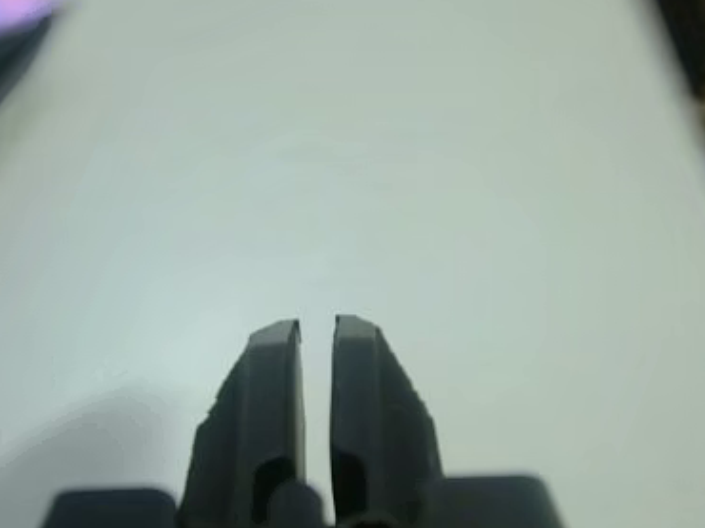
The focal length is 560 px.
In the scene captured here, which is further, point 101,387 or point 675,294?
point 675,294

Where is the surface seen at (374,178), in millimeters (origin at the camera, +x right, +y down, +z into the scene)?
(7, -30, 208)

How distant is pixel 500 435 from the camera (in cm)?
21.4

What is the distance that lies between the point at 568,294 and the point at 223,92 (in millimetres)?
190

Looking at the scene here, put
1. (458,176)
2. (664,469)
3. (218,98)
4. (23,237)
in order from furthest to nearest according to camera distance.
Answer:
(664,469), (458,176), (218,98), (23,237)

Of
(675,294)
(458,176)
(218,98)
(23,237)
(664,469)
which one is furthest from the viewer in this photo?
(675,294)

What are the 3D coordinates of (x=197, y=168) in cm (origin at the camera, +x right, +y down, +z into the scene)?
(-4.2, -2.6, 15.7)

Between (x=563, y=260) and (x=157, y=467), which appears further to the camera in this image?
(x=563, y=260)

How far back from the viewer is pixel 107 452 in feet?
0.387

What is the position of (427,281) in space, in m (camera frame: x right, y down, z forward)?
(0.028, 0.007, 0.212)

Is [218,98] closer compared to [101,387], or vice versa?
[101,387]

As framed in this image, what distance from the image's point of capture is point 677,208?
409 millimetres

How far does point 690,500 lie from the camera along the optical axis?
311mm

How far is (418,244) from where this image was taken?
214mm

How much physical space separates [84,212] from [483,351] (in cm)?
15.3

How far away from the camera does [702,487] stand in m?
0.326

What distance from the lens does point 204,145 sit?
16.1 centimetres

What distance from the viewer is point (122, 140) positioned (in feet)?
0.474

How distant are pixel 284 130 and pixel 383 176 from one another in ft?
0.143

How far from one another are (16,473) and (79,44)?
102 millimetres

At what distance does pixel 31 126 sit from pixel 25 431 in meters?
0.068

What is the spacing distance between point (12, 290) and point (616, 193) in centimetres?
32.5

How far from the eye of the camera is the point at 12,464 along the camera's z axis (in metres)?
0.104
